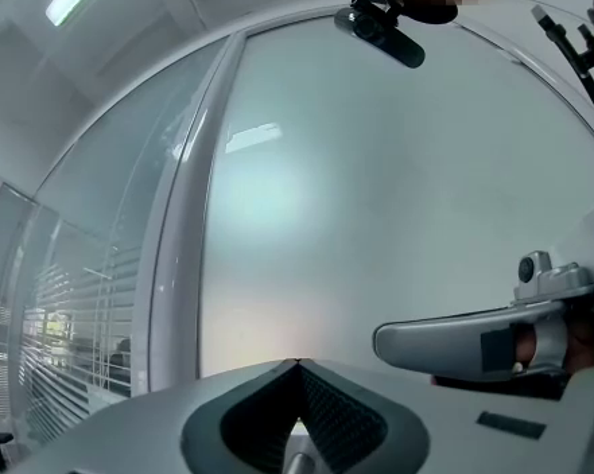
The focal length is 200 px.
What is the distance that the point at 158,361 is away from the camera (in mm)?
164

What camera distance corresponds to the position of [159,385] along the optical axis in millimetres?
154

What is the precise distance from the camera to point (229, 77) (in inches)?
18.14

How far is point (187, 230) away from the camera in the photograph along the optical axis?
0.245 meters

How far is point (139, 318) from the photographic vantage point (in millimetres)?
184

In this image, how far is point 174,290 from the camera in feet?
0.662

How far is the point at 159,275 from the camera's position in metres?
0.209

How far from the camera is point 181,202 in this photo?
0.254 metres
